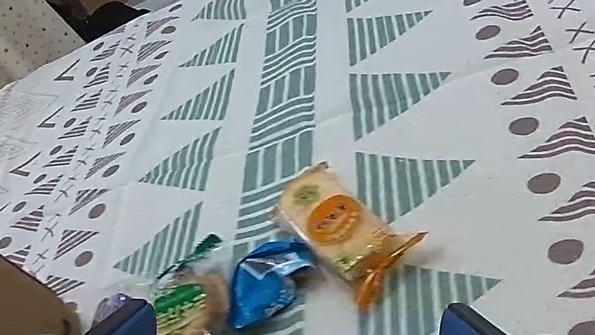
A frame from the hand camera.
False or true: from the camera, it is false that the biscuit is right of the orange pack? true
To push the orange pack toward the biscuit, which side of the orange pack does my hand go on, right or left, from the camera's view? right
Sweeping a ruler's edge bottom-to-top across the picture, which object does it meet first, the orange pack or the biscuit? the biscuit
